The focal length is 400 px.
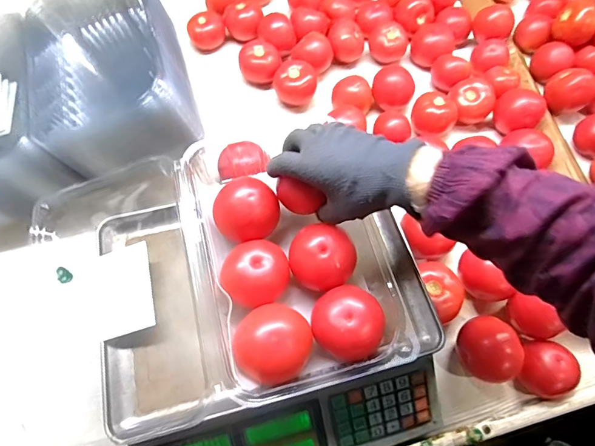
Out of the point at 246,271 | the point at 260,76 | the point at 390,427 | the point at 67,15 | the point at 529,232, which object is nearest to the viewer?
the point at 529,232

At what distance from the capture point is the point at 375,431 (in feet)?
1.425

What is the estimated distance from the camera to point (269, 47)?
697 millimetres

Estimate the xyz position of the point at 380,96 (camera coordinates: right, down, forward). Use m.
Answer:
(0.142, -0.217, 0.676)

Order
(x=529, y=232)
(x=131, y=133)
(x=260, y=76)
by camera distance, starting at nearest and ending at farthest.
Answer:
(x=529, y=232) → (x=131, y=133) → (x=260, y=76)

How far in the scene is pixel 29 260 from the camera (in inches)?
21.66

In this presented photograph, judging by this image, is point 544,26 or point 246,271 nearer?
point 246,271

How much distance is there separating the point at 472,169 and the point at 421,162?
0.045 metres

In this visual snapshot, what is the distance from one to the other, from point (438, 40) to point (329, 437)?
0.672m

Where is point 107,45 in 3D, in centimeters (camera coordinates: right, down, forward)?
(-30.6, -28.7, 64.4)

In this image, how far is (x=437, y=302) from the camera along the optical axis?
47.9 centimetres

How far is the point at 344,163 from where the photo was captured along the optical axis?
0.352 metres

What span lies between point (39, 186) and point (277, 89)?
0.385 m

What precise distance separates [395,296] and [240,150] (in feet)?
1.027

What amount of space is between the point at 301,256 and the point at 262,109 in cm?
40.3

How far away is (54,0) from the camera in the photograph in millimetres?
579

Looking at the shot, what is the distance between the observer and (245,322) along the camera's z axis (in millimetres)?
375

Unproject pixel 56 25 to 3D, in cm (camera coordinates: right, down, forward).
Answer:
(-35.9, -29.5, 59.8)

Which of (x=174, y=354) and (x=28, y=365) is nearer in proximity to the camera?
(x=174, y=354)

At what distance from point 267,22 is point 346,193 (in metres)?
0.520

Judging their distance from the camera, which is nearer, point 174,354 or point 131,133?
point 174,354

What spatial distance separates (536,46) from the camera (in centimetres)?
75.2

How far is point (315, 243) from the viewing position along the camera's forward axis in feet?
1.278
